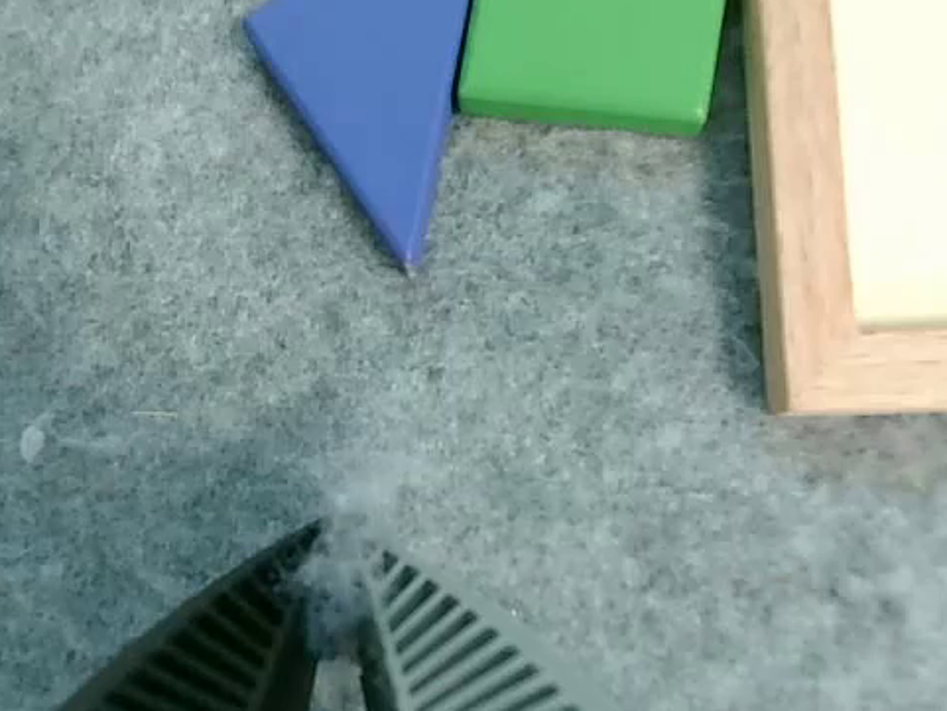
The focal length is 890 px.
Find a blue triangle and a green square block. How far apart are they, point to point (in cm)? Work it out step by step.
Blue triangle: pixel (359, 42), depth ≈ 13.4 cm
Green square block: pixel (595, 28), depth ≈ 12.8 cm
Offset in the image plane ≈ 3.4 cm
Depth offset = 13.4 - 12.8 = 0.6 cm
Total distance = sqrt(offset in the image plane^2 + depth offset^2) = sqrt(3.4^2 + 0.6^2) = 3.5 cm
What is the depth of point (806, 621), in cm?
12.2
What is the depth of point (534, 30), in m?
0.129
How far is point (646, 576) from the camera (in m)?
0.126
